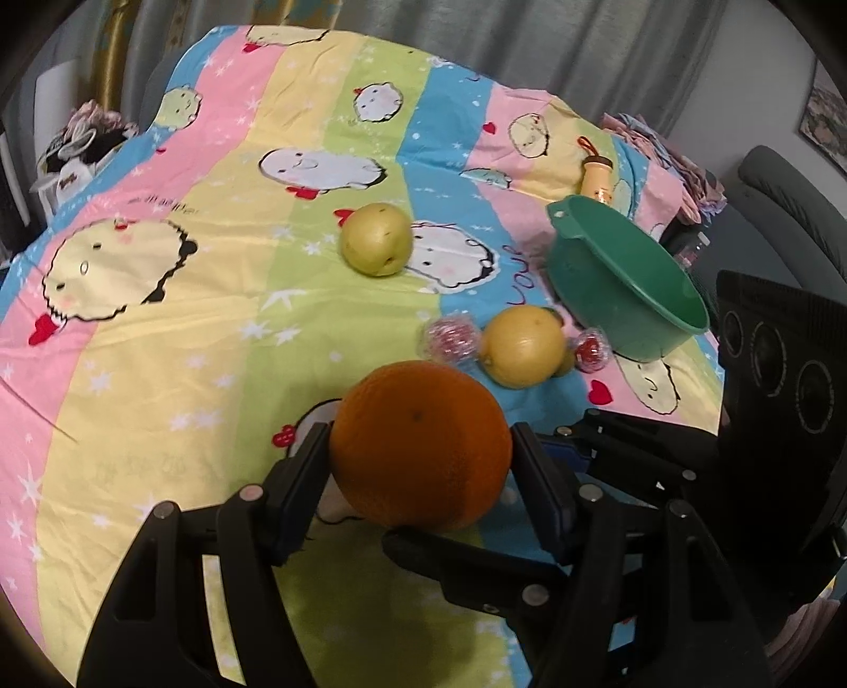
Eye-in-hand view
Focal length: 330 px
Where along the depth axis is the small bottle at pixel (692, 249), counting from the camera in meters? Just the number. 0.612
Before I do anything, I need to know how wide the green pear-like fruit is. In meters, please. Just the number. 0.052
Looking at this photo, what's the depth of the green pear-like fruit in meters? Just the number. 0.213
Measure the large orange at pixel (419, 440) to the small bottle at pixel (692, 249), straight line. In meters, please. Just the number. 0.927
